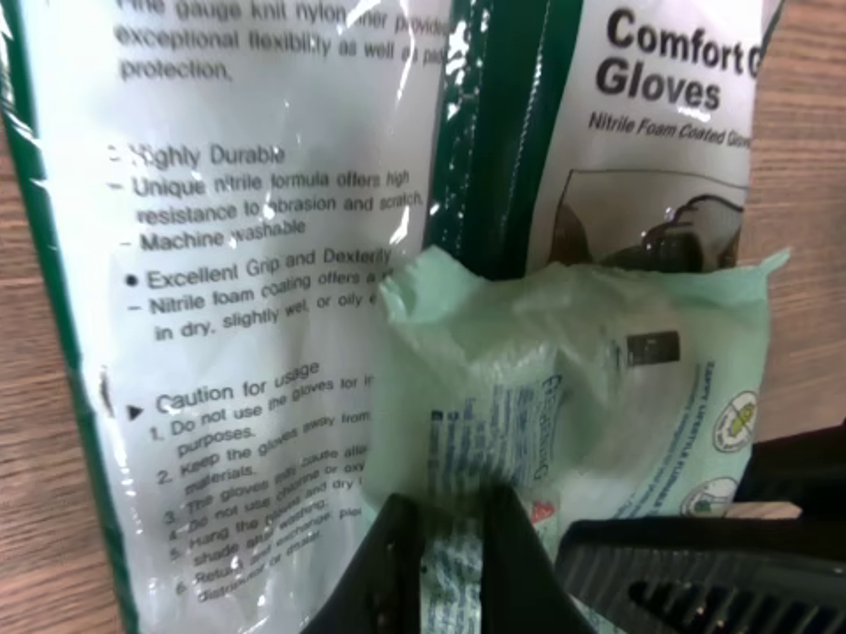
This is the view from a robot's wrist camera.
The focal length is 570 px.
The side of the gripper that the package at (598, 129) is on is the right.
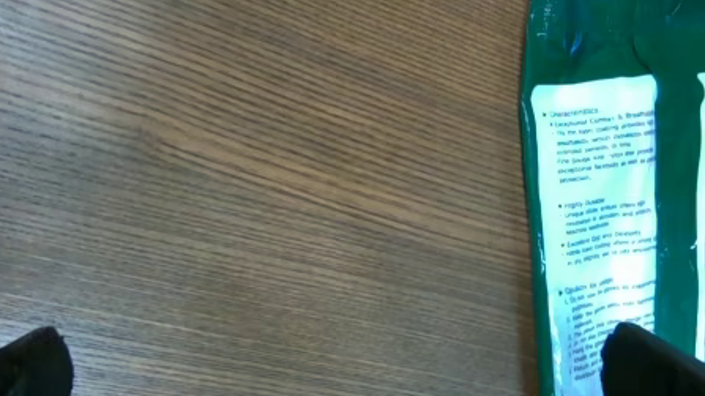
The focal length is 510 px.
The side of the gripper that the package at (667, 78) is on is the right.
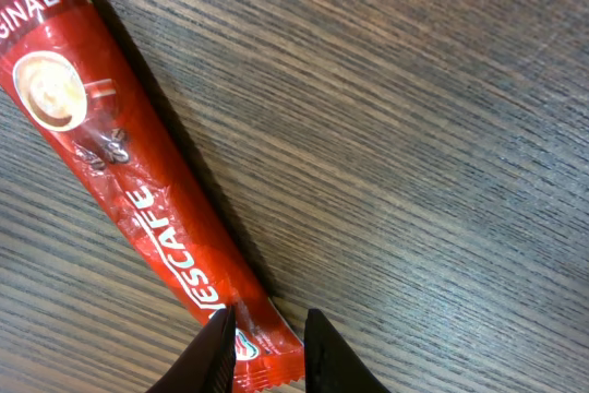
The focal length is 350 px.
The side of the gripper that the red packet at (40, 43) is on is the left.
